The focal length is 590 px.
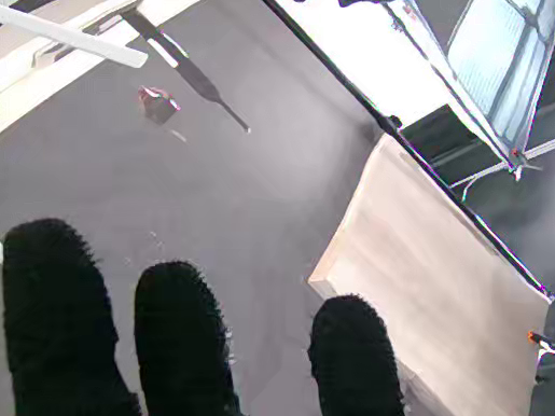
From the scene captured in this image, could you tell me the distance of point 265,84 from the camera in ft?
3.516

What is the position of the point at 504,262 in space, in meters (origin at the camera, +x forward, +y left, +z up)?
(1.346, -0.522, -0.128)

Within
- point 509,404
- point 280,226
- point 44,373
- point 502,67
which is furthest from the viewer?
point 502,67

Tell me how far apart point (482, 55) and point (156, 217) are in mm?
1519

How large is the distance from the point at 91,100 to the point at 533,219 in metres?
4.263

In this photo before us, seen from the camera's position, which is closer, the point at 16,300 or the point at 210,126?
the point at 16,300

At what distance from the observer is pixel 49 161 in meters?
0.733

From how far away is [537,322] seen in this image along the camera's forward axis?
52.24 inches

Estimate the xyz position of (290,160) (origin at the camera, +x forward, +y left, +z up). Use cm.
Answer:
(102.2, -2.2, 7.9)

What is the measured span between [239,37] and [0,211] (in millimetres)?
575

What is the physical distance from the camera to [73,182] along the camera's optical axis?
2.429ft

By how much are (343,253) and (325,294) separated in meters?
0.093

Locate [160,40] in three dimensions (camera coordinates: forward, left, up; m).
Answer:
(0.953, 0.183, 0.257)

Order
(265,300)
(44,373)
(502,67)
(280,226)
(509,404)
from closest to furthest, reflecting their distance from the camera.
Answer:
1. (44,373)
2. (265,300)
3. (280,226)
4. (509,404)
5. (502,67)

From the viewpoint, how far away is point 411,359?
3.249 feet

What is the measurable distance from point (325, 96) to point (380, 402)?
110.0 cm

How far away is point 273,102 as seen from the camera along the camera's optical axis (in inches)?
41.84

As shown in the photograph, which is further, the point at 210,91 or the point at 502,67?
the point at 502,67

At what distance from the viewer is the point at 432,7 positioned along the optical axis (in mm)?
1904

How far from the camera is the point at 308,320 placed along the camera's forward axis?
886 mm

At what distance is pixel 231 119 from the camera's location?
97.8 centimetres

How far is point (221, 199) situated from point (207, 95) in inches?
7.38
